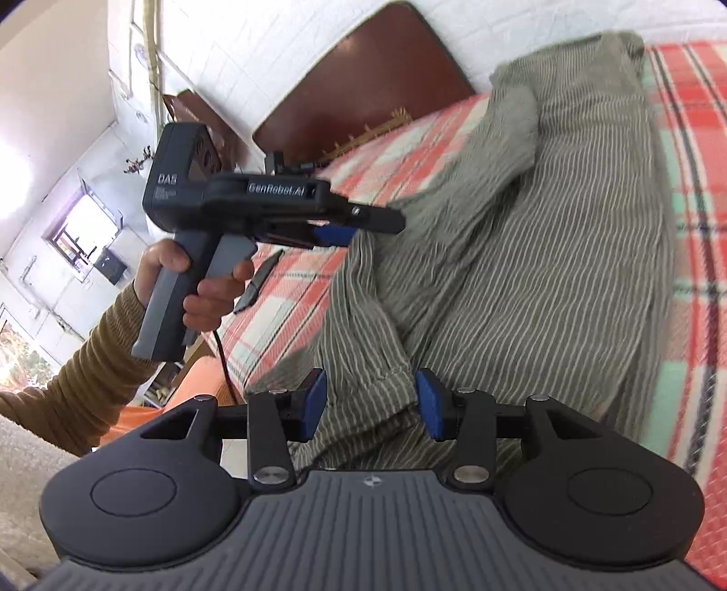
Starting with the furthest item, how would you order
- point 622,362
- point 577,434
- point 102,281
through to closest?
point 102,281 → point 622,362 → point 577,434

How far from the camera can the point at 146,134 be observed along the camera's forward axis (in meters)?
1.643

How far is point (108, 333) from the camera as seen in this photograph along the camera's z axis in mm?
240

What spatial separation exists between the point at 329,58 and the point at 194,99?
69.1 centimetres

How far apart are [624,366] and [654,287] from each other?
3.9 cm

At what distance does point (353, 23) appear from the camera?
1.873 feet

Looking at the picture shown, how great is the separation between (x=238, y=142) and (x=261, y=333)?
108.7cm

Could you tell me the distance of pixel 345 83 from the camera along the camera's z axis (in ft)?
2.388

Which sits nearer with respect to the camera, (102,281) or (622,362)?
(622,362)

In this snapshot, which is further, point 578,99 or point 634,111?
point 578,99

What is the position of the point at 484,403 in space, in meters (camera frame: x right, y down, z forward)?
(0.032, 0.032, 0.090)

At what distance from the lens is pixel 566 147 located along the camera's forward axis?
20.5 cm

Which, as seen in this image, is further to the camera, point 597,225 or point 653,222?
point 597,225

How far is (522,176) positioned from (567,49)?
31.2cm

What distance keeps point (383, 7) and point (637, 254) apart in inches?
26.26

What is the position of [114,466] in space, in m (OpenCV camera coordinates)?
(-0.053, 0.035, 0.047)

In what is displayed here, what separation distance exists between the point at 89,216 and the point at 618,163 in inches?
114.11

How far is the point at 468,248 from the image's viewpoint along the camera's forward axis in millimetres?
220

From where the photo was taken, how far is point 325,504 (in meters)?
0.049

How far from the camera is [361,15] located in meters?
0.544

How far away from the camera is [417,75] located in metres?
0.608

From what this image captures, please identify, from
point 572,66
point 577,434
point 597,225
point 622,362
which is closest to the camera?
point 577,434

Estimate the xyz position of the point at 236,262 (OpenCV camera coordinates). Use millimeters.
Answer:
(-98, -23, 231)
